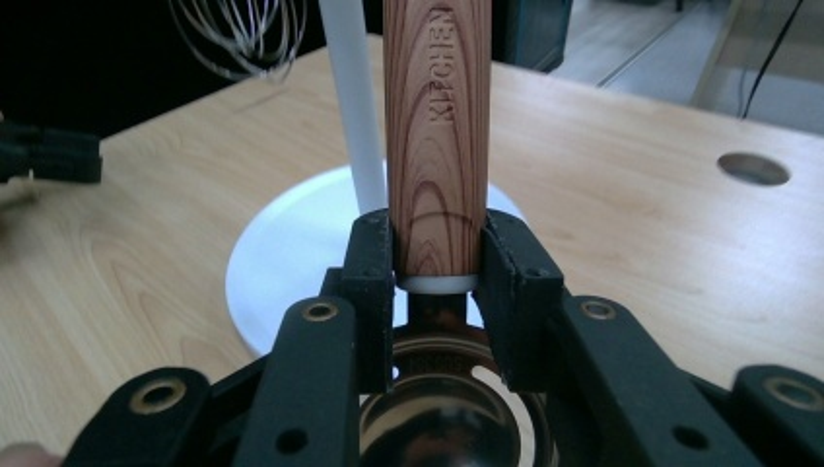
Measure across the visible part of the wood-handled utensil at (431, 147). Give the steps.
Real span ≈ 2.3 cm
Edge pixels: (387, 147), (486, 147)
Span in the image = 486 − 387 = 99 px
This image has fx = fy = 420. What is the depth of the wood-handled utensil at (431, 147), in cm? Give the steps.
Distance = focal length × real span ÷ span in the image = 420 × 2.3 ÷ 99 = 9.8 cm
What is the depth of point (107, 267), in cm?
31.2
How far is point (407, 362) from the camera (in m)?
0.09
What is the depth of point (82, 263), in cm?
31.7
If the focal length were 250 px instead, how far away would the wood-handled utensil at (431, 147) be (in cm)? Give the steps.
Distance = focal length × real span ÷ span in the image = 250 × 2.3 ÷ 99 = 5.8 cm
